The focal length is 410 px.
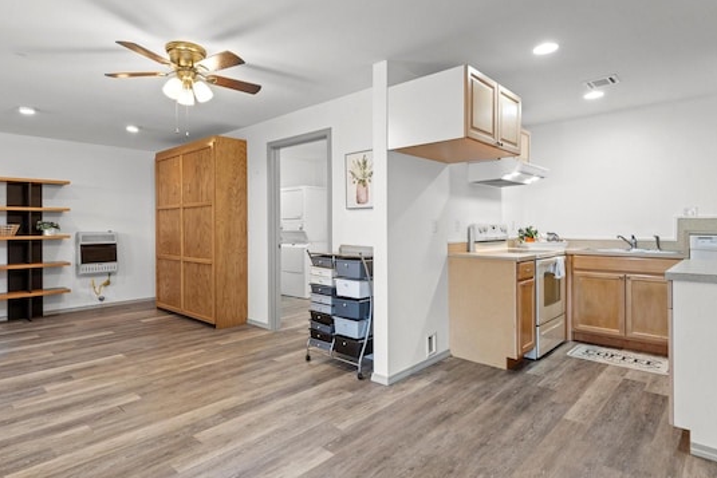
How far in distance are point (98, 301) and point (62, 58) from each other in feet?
13.9

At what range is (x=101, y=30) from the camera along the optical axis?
2.55 metres

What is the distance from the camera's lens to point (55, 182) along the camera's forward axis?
17.8ft

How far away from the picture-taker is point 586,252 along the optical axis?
4216 millimetres

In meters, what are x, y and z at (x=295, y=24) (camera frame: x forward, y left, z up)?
(2.54, 0.39, 1.34)

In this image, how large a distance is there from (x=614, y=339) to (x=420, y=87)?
3117mm

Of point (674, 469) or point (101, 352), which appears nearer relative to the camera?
point (674, 469)

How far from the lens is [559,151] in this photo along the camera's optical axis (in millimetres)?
4996

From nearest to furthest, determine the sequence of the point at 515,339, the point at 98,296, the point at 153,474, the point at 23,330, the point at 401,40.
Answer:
the point at 153,474 → the point at 401,40 → the point at 515,339 → the point at 23,330 → the point at 98,296

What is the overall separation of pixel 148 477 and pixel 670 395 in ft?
9.06

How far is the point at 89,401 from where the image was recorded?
2.86 meters

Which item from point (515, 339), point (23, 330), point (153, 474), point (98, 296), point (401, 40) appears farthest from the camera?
point (98, 296)

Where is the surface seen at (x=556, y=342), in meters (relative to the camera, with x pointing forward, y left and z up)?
(4.06, -1.91, -0.99)

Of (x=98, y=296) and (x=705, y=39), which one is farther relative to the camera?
(x=98, y=296)

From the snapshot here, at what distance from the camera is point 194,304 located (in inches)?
205

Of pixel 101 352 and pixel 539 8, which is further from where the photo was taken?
pixel 101 352

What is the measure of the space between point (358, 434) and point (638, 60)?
3.36 meters

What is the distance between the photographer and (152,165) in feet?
21.7

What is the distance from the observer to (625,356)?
3.84m

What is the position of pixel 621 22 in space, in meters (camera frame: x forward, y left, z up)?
(2.55, -1.62, 1.34)

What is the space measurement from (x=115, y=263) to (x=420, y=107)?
17.3 feet

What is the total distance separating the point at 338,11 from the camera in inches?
93.9

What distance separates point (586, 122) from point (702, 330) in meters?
3.27
